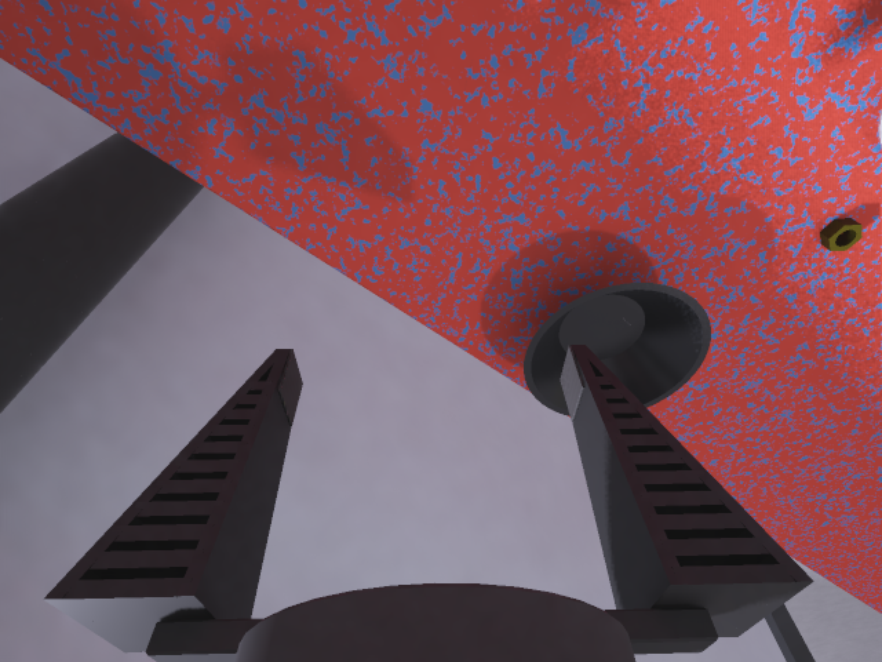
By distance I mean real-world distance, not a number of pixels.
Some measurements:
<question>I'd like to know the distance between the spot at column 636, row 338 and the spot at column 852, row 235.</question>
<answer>about 101mm</answer>
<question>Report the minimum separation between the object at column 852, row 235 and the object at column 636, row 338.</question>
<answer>about 63mm</answer>
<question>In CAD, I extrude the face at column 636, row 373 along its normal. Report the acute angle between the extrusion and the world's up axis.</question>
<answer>about 51°</answer>
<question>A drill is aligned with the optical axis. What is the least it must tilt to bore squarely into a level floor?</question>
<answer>about 40°</answer>
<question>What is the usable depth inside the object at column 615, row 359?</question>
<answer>about 22mm</answer>
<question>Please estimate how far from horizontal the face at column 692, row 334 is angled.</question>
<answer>about 51°</answer>
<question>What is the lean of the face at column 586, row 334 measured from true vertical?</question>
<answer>about 90°</answer>
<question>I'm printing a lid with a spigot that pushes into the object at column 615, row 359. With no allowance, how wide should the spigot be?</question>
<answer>about 80mm</answer>
